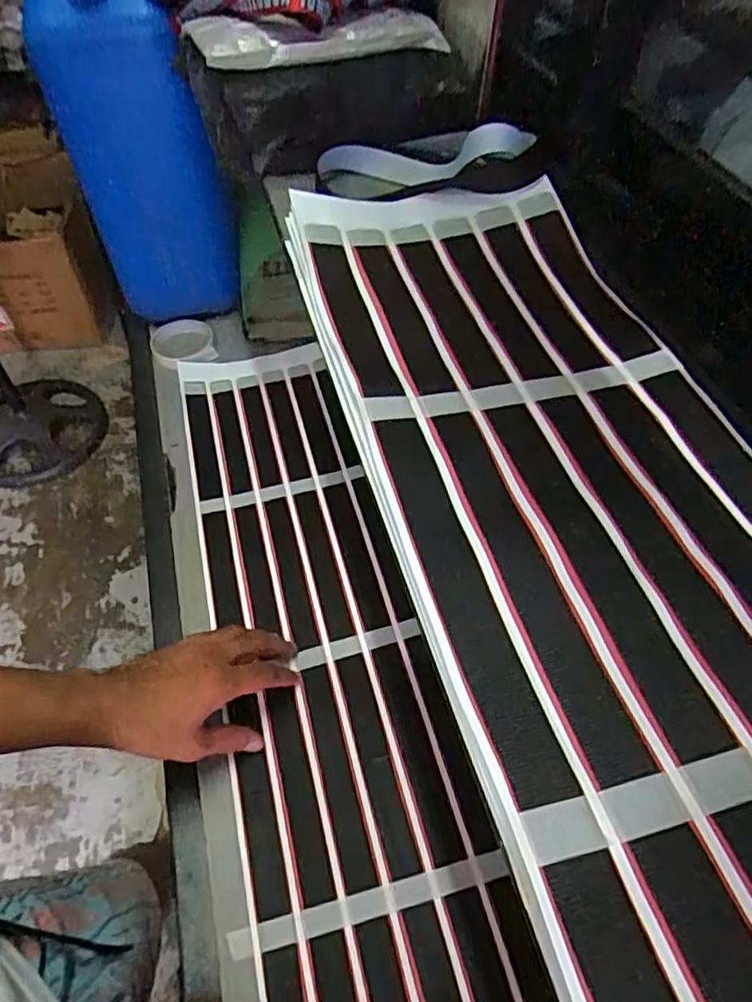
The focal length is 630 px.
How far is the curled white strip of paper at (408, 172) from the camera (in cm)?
56.3
